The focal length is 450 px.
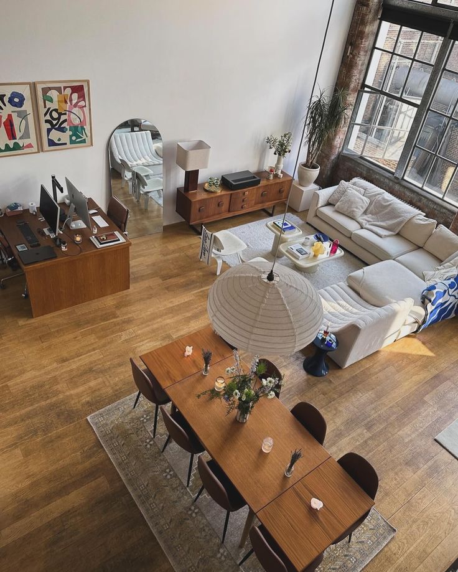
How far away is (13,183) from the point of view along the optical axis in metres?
5.50

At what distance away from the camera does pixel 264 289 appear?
2.22m

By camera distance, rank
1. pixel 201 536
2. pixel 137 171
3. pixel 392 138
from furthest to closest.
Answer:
pixel 392 138, pixel 137 171, pixel 201 536

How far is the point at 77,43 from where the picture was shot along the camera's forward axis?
5.10 metres

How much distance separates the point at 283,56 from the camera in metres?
6.85

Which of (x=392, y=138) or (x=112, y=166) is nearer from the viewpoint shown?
(x=112, y=166)

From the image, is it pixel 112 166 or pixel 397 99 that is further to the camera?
pixel 397 99

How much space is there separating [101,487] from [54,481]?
0.40 meters

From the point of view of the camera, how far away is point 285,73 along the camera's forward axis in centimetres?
702

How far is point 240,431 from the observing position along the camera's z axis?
11.8ft

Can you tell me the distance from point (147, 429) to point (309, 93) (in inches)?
236

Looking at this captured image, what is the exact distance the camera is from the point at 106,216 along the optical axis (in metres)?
5.95

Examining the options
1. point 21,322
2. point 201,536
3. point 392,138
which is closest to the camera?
point 201,536

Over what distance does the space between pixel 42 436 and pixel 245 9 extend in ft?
18.9

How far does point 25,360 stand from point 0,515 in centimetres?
164

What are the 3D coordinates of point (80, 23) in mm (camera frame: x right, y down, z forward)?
(-1635, -2894, 5012)

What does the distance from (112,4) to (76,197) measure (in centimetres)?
219

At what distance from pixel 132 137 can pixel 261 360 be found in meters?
3.66

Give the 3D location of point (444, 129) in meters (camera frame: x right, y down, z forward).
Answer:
(3.30, -2.40, 6.96)

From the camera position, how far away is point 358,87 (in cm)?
777

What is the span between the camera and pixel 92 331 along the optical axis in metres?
5.26

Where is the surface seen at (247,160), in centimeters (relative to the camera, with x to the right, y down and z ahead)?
(30, -207, 753)
